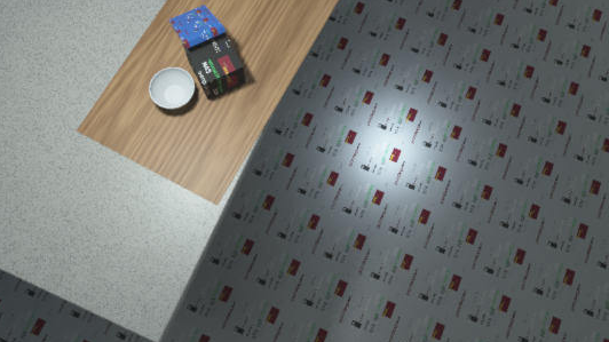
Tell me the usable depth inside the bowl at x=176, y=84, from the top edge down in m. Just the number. 0.029
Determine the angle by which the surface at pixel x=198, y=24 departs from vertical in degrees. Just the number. 53
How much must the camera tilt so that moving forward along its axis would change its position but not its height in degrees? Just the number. 72
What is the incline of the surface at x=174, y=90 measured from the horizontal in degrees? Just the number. 2
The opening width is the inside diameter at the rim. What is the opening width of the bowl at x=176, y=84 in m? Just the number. 0.079
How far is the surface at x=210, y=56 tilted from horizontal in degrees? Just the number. 0
